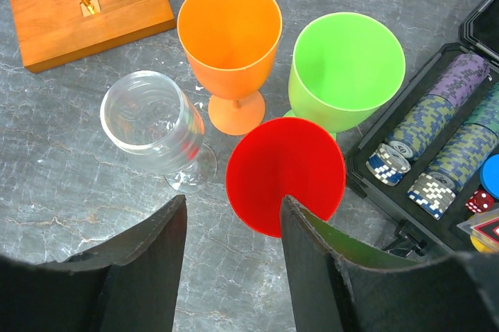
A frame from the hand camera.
**Question:** To crop the orange cup at pixel column 230, row 30 out of this picture while leaving the green cup at pixel column 346, row 76 in, which edge, right or left, should the crop come from?
(1) left
(2) right
**Answer:** 1

**Question:** Which way should the wrist camera pan, left or right, to push the green cup at pixel column 346, row 76 out of the image soonest?
(1) right
(2) left
**Answer:** 2

